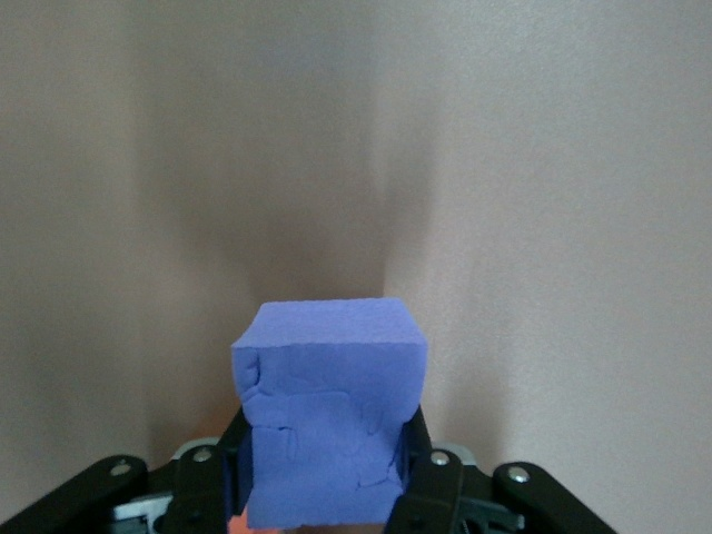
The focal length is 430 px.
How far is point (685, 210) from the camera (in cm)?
20.0
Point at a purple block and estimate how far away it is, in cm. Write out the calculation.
Pixel: (329, 372)
Edge pixels: (246, 416), (415, 409)
Apparent size = sqrt((415 - 246)^2 + (416 - 409)^2) = 169 px
True size: about 5.2 cm
Depth = focal length * true size / apparent size = 430 * 5.2 / 169 = 13.2 cm
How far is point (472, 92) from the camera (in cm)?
19.7
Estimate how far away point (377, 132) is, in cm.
20.4
